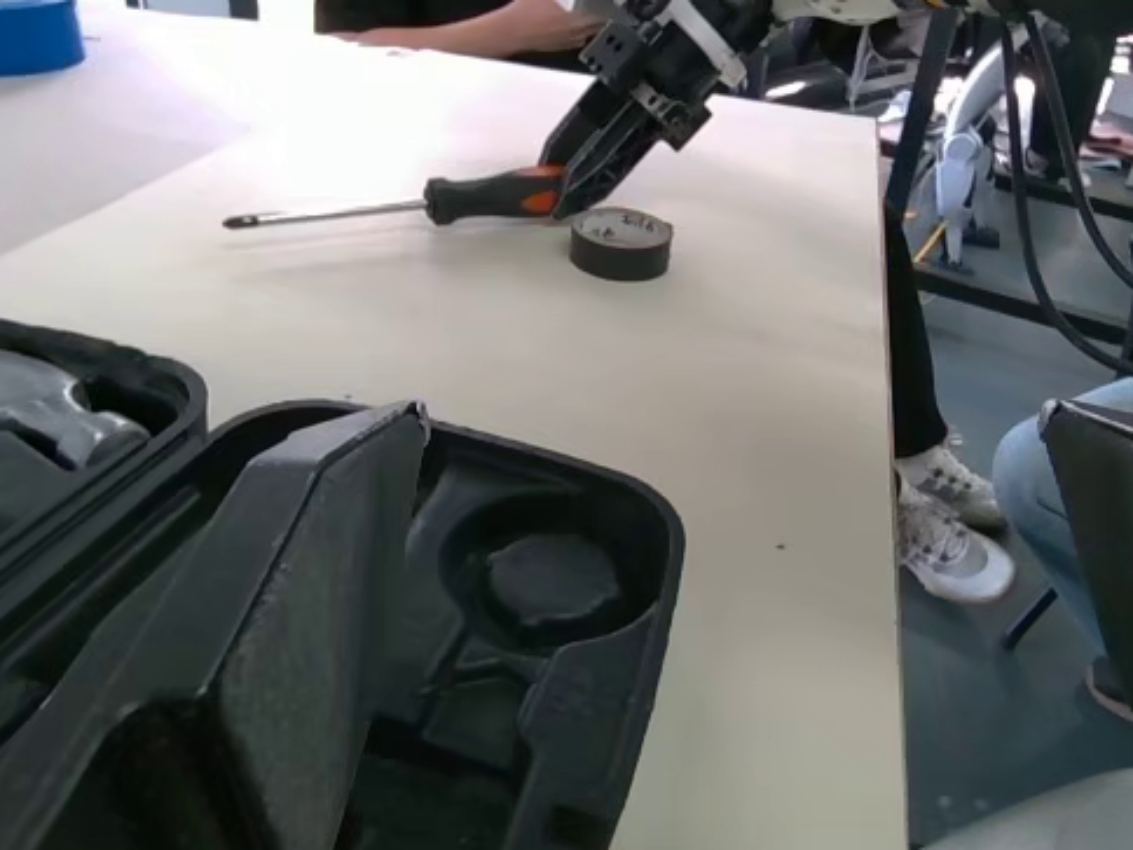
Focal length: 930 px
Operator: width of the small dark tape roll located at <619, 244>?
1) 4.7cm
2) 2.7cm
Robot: 1) 4.7cm
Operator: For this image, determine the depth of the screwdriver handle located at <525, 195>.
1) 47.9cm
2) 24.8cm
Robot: 1) 47.9cm
